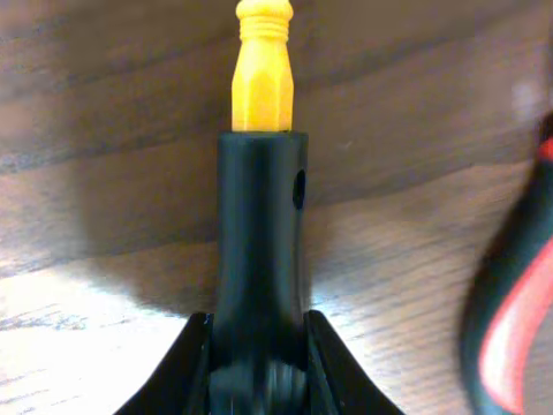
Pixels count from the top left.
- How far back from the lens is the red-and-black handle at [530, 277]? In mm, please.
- Roughly 98 millimeters.
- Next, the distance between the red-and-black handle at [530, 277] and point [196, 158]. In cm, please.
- Roughly 8.8 centimeters.
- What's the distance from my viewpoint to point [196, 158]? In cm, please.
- Roughly 8.7 centimeters.
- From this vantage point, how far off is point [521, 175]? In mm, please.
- Roughly 100 millimeters.
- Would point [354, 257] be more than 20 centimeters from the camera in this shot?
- No.
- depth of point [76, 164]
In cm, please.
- Roughly 8.4 centimeters.
